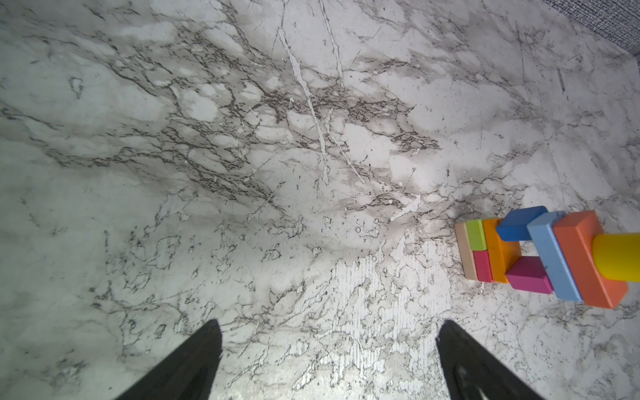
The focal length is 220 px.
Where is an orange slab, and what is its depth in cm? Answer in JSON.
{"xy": [505, 252], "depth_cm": 21.5}
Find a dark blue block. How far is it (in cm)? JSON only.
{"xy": [512, 231], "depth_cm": 20.4}
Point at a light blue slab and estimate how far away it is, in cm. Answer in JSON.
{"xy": [541, 227], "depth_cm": 17.7}
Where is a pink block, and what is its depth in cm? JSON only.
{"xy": [527, 277], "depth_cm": 19.4}
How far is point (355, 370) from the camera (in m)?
0.197
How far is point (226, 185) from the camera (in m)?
0.188
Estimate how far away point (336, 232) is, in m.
0.212
